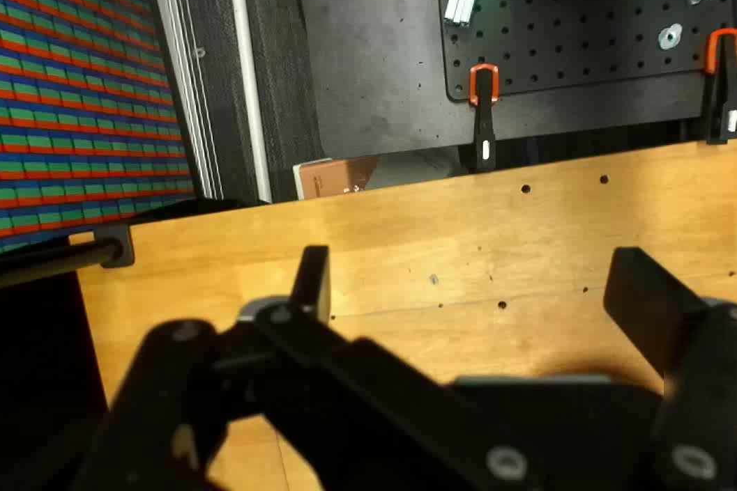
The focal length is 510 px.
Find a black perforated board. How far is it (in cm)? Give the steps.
Pixel: (567, 37)
Edge pixels: (443, 44), (705, 44)
Apparent size = 705 - 443 = 262 px
True size: about 26.6 cm
Depth = focal length * true size / apparent size = 510 * 26.6 / 262 = 51.8 cm
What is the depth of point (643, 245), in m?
0.550
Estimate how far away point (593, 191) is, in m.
0.553
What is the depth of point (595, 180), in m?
0.552
